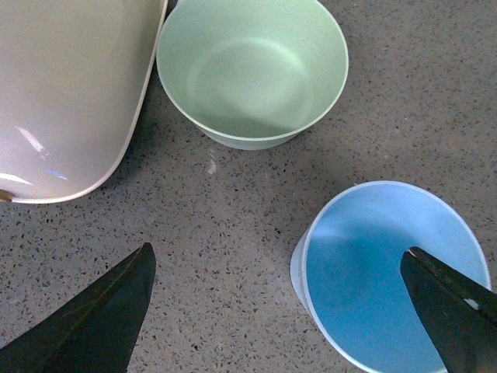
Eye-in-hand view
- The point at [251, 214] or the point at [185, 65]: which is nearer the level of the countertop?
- The point at [251, 214].
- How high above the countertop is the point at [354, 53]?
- Approx. 0.0 centimetres.
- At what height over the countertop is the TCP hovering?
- Approx. 10.5 centimetres.
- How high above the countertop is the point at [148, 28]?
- Approx. 4.2 centimetres.
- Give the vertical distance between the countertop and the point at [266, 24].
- Approx. 1.9 centimetres.
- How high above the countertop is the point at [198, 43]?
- Approx. 2.4 centimetres.
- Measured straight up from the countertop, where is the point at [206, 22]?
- Approx. 3.0 centimetres.
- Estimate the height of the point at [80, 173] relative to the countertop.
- Approx. 3.8 centimetres.
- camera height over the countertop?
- Approx. 20.8 centimetres.
